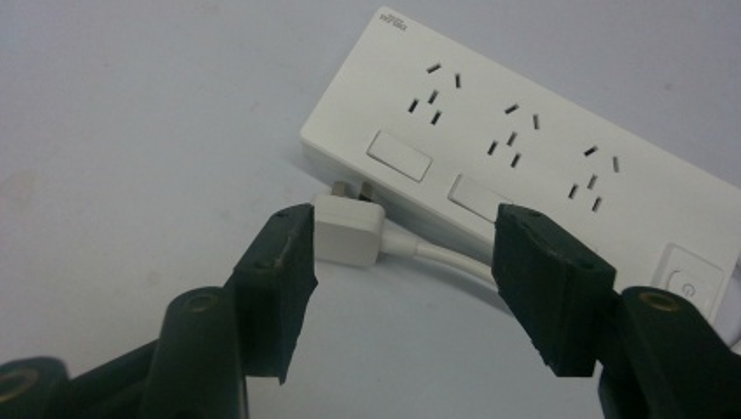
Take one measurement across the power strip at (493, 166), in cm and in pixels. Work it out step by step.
Physical size ≈ 21.0 cm
Opposite edges: (332, 83), (726, 287)
Size in the image = sqrt((726 - 332)^2 + (287 - 83)^2) = 444 px
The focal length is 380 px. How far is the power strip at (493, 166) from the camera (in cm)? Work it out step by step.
Distance = focal length * physical size / size in the image = 380 * 21.0 / 444 = 18.0 cm
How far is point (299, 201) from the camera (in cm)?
20.3
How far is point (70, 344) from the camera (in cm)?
18.8
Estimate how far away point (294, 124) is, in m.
0.21
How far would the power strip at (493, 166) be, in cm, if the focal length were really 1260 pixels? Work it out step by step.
Distance = focal length * physical size / size in the image = 1260 * 21.0 / 444 = 59.6 cm
